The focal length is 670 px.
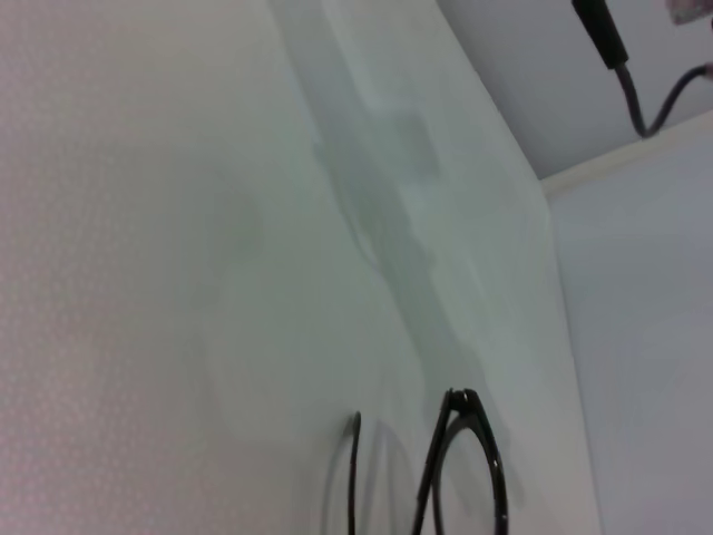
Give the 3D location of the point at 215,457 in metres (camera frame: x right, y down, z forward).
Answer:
(-0.039, 0.049, 0.177)

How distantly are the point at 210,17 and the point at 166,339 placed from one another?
12.6 centimetres

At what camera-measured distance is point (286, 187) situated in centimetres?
24.9

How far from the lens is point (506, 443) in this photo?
363 mm

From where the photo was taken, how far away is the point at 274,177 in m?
0.244

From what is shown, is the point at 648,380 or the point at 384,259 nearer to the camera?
the point at 384,259

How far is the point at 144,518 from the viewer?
15.3cm

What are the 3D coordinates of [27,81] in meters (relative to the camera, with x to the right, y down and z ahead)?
(-0.080, -0.044, 0.161)

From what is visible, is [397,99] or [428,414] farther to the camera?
[397,99]

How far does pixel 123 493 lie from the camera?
150 millimetres

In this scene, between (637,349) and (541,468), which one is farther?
(637,349)

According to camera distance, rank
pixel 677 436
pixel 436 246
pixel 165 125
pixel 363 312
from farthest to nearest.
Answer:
pixel 677 436 → pixel 436 246 → pixel 363 312 → pixel 165 125

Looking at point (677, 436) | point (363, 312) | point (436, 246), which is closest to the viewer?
point (363, 312)

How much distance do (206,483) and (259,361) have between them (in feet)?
0.139

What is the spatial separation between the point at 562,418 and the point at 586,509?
0.059 meters

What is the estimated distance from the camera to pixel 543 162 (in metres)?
0.628

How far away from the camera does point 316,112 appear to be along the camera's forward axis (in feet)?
0.953

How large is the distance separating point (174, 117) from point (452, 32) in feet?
1.264

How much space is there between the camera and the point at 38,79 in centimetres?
16.4

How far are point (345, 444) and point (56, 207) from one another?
0.403 feet

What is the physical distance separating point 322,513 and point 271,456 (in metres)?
0.028

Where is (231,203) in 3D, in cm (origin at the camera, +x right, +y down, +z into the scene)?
(-4.3, -2.1, 21.6)

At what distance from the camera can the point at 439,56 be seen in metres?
0.488
